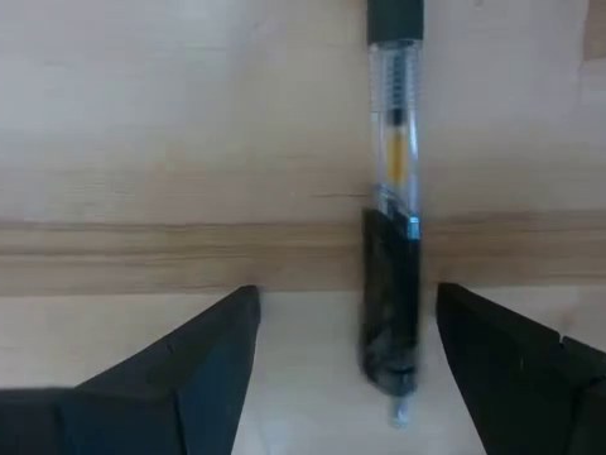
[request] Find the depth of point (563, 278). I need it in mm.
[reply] Close to 103 millimeters.
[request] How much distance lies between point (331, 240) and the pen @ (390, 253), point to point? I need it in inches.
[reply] ~0.6 inches
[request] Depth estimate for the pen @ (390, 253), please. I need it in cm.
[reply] About 9.8 centimeters.
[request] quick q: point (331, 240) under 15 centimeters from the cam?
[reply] yes
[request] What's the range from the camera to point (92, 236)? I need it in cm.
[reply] Point (92, 236) sits about 10.2 centimeters away.
